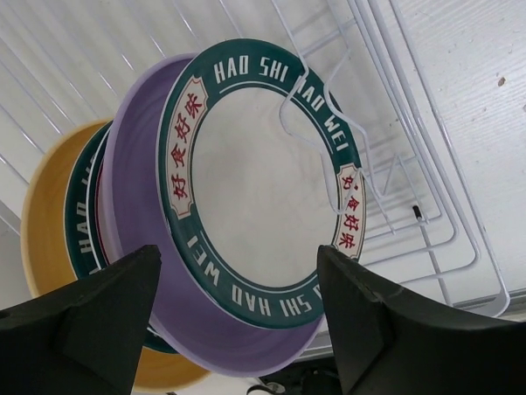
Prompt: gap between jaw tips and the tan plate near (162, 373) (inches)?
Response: Close to 4.8 in.

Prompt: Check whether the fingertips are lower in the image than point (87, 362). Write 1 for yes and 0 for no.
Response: 0.

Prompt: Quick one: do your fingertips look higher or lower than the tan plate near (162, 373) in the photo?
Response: The fingertips are higher in the photo.

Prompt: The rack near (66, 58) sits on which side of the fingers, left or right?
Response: The answer is left.

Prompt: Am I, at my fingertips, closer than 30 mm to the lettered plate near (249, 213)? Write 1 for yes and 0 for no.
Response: 0

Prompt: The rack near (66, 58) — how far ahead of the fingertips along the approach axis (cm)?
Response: About 22.0 cm.

